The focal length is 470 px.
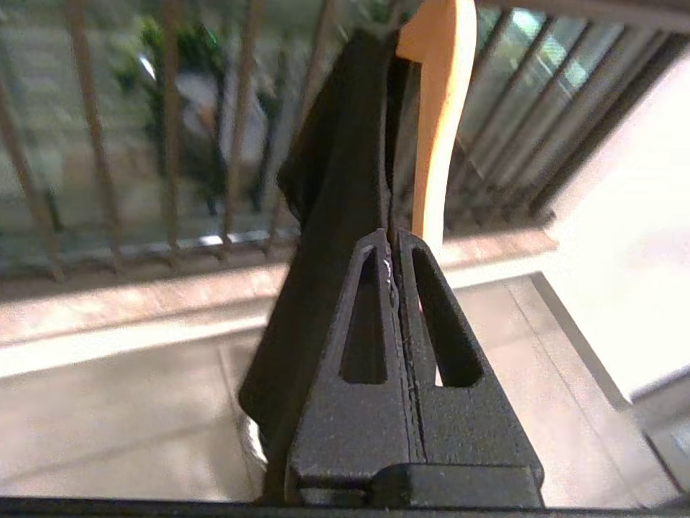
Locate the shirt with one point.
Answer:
[333,180]

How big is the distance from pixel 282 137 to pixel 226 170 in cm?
13.9

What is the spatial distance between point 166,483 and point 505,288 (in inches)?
51.82

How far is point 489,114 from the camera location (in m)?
1.183

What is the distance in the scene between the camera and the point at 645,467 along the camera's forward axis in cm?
160.7

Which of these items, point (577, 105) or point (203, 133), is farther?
point (577, 105)

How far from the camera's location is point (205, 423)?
1.313 m

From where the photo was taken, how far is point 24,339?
106.9 centimetres

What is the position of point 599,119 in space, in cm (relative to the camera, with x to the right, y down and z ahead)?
(75.0, -41.1, 137.8)

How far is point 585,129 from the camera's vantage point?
4.582 ft

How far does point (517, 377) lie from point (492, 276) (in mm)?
366

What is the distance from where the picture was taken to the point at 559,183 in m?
1.564

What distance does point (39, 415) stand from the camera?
121.8 centimetres

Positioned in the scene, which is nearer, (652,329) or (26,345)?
(26,345)

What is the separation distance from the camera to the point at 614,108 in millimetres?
1343

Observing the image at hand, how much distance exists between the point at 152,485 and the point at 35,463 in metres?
0.289

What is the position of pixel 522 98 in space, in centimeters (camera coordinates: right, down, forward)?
(44.5, -40.4, 117.7)
